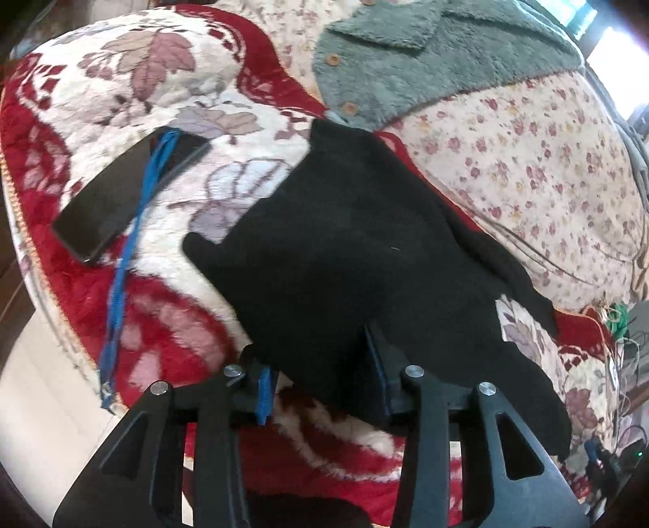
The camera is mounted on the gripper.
### Find the depth of the spot at <369, 99>. Measure in centimeters.
about 36.8 cm

### Report the depth value at the spot at <529, 313>. Measure in centimeters.
about 29.7 cm

### How much distance separates the camera from the spot at <325, 87>? Measure in centimeters.
about 39.2 cm

### So how far away from us is the spot at <139, 285> in this picture? Measure in centimeters.
about 13.0 cm

### What is the distance between the camera and the spot at <192, 160>? Measure in centimeters.
about 18.8 cm

### Not the pixel distance, the real one: how far is the spot at <481, 244> from the spot at <139, 285>? Measure in centimeters.
about 34.6 cm

### Which one is less deep in the scene, the spot at <211, 242> or the spot at <481, 244>?
the spot at <211, 242>

